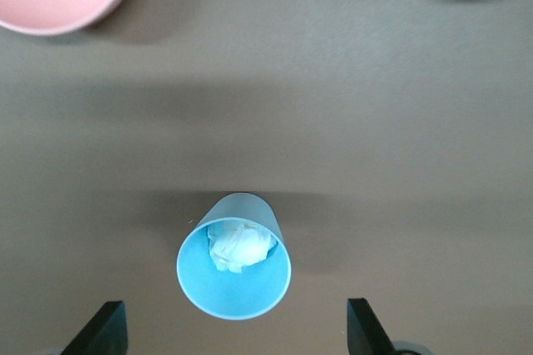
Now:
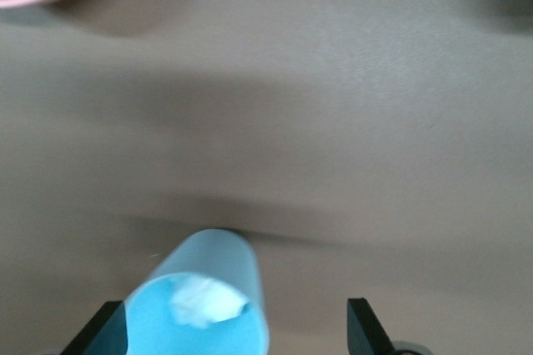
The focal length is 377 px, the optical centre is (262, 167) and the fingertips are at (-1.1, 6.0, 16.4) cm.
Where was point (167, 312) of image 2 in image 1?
[210, 261]
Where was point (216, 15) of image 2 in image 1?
[219, 16]
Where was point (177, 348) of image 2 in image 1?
[219, 288]
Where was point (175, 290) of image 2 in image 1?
[213, 243]
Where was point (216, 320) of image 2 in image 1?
[247, 264]
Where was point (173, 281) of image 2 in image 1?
[209, 238]
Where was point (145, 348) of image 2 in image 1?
[195, 289]
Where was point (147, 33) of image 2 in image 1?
[164, 39]
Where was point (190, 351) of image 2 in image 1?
[230, 289]
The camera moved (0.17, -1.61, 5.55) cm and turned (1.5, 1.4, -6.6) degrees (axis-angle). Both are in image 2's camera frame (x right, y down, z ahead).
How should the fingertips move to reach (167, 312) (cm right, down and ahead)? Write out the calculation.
Match in image 1: (210, 261)
Lens distortion: small
With the camera's turn undone = (210, 261) rotated by (-1.5, -1.4, 6.6) degrees = (189, 265)
Parallax in y = 265 - 312 = -47 px
Pixels from centre = 265 - 167 = 98 px
Depth = (focal length * move down - pixels from centre * move ahead) / parallax = (377 * (-1.61) - 98 * 5.55) / (-47) = (-606.97 - 543.9) / (-47) = -1150.87 / (-47) = 24.5 cm
Right of the camera = (x - centre x) * depth / focal length = (167 - 262) * 24.5 / 377 = -6.2 cm
Down from the camera = (y - centre y) * depth / focal length = (312 - 167) * 24.5 / 377 = 9.4 cm
Offset = (right, down, depth) - fingertips = (-6.2, 9.4, 24.5) - (-1.1, 6.0, 16.4) = (-5.1, 3.4, 8.1) cm
Between the fingers? no
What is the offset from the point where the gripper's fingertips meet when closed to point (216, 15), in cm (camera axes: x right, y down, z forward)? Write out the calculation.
Match in image 1: (219, 16)
Lens distortion: small
With the camera's turn undone = (219, 16) rotated by (-1.5, -1.4, 6.6) degrees = (227, 23)
Parallax in x = 227 - 216 = 11 px
Pixels from centre = 227 - 262 = -35 px
Depth = (focal length * move right - pixels from centre * move ahead) / parallax = (377 * 0.17 - (-35) * 5.55) / 11 = (64.09 - (-194.25)) / 11 = 258.34 / 11 = 23.5 cm
Right of the camera = (x - centre x) * depth / focal length = (216 - 262) * 23.5 / 377 = -2.9 cm
Down from the camera = (y - centre y) * depth / focal length = (15 - 167) * 23.5 / 377 = -9.5 cm
Offset = (right, down, depth) - fingertips = (-2.9, -9.5, 23.5) - (-1.1, 6.0, 16.4) = (-1.8, -15.5, 7.1) cm
Between the fingers? no
